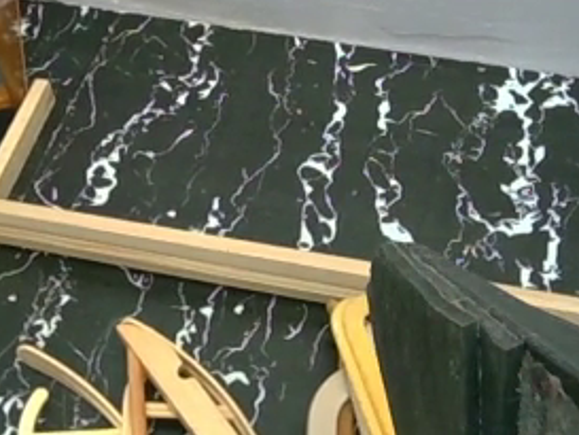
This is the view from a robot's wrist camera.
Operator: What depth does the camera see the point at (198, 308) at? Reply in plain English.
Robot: Around 556 millimetres.
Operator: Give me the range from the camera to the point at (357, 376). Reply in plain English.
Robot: 473 millimetres or so.
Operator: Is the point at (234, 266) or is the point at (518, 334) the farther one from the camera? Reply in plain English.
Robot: The more distant is the point at (234, 266).
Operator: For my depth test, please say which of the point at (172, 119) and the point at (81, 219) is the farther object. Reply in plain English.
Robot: The point at (172, 119) is the farther one.
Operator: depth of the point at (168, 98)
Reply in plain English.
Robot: It's roughly 659 millimetres from the lens.
